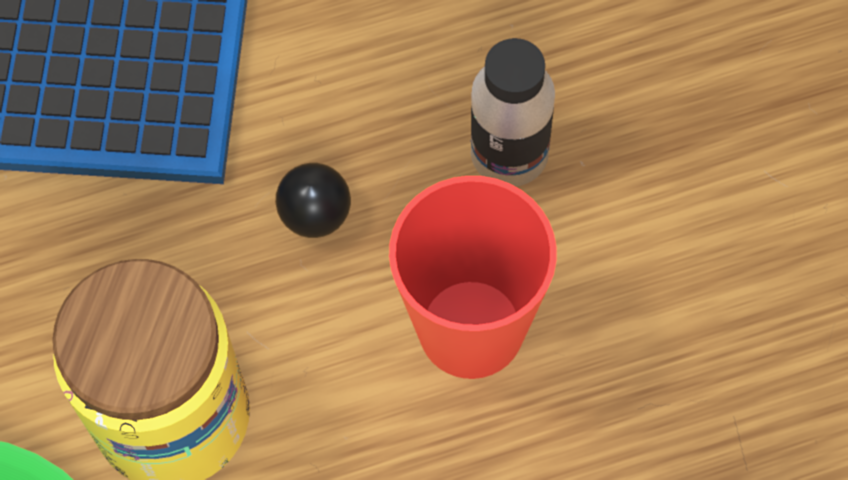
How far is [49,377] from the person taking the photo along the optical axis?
97.4 cm

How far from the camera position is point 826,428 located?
0.96 metres

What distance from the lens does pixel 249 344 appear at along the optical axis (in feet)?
3.21

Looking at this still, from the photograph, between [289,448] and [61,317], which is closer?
[61,317]

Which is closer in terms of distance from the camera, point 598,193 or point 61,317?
point 61,317

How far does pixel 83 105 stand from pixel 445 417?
10.24 inches

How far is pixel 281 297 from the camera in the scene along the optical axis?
98.9cm

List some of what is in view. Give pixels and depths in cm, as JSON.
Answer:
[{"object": "ball", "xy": [313, 200], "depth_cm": 96.8}, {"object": "jar", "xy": [151, 371], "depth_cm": 84.1}]

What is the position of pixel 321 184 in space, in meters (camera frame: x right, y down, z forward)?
(-0.053, -0.029, 0.970)

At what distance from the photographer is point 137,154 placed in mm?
1006

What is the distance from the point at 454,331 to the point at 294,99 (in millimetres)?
218

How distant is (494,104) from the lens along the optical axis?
938mm

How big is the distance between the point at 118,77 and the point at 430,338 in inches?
9.60

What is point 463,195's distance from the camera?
0.91 metres

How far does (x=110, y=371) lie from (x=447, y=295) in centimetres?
21.1

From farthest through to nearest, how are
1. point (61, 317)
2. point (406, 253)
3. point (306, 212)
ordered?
point (306, 212) > point (406, 253) > point (61, 317)

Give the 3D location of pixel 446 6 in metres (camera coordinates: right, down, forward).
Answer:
(0.013, -0.131, 1.054)

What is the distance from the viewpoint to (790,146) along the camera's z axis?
1.02m
